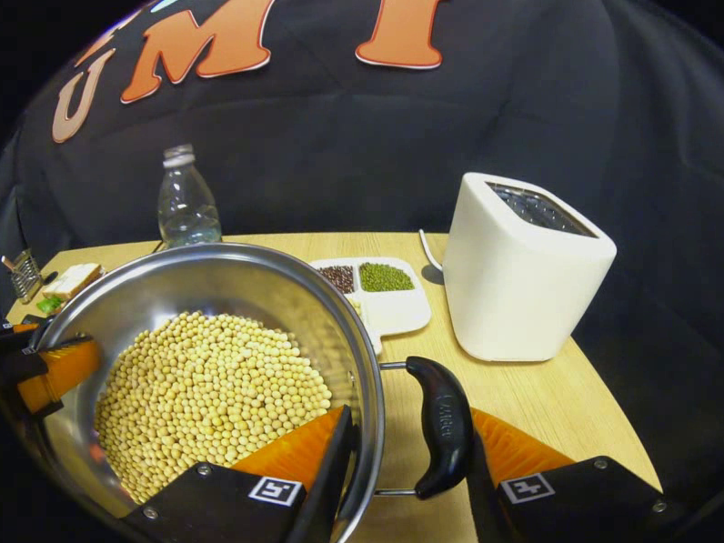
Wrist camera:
Of the surface at (237,393) and the pot at pixel (223,254), the camera is farther from the pot at pixel (223,254).
Relative to the camera, the surface at (420,135) sits at a depth of 55.4 cm.
Between the surface at (237,393) and the pot at pixel (223,254), the distance is 12.1 cm.
Of the surface at (393,163) and the surface at (249,457), nearest the camera position is the surface at (249,457).
The range from the camera to the surface at (229,306) is 23.7 cm.
Out of the surface at (336,367) and the surface at (336,137), closest to the camera is the surface at (336,367).
